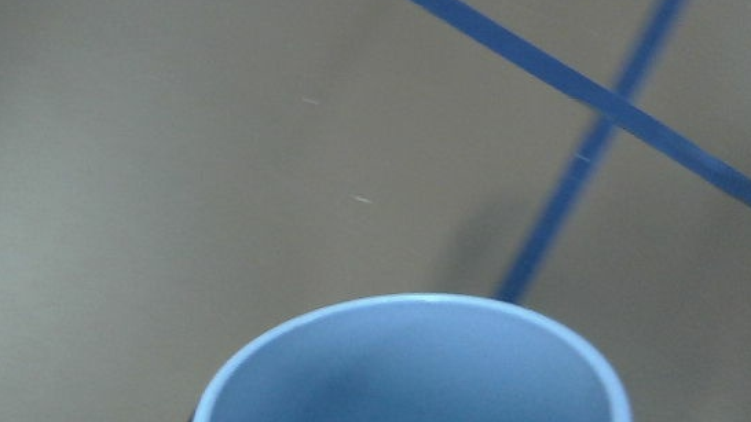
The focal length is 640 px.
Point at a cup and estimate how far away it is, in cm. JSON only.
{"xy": [428, 393], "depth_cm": 15.2}
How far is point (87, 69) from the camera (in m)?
0.242
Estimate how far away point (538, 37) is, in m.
0.253
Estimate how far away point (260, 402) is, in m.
0.144
